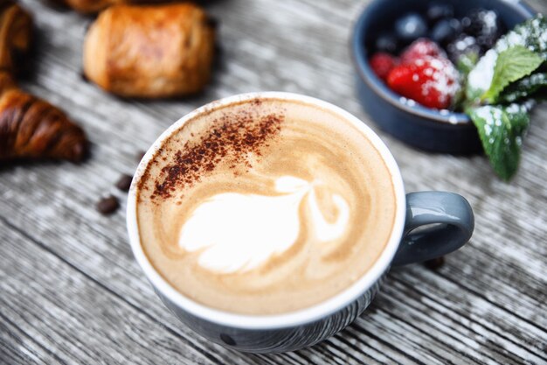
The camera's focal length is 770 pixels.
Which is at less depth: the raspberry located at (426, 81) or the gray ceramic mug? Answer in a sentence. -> When the raspberry located at (426, 81) and the gray ceramic mug are compared by distance to the camera, the closer is the gray ceramic mug.
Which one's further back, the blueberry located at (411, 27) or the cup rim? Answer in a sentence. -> In this photo, of the blueberry located at (411, 27) and the cup rim, the more distant one is the blueberry.
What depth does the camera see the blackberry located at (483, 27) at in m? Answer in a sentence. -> The camera depth at the blackberry located at (483, 27) is 0.374 m.
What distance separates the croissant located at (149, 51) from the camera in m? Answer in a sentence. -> From the viewpoint of this photo, the croissant located at (149, 51) is 0.374 m away.
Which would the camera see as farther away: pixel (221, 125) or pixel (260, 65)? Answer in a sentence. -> As for pixel (221, 125) and pixel (260, 65), the farther away is pixel (260, 65).
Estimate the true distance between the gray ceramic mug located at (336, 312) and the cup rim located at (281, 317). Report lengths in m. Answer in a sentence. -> The distance separating the gray ceramic mug located at (336, 312) and the cup rim located at (281, 317) is roughly 0.020 m.
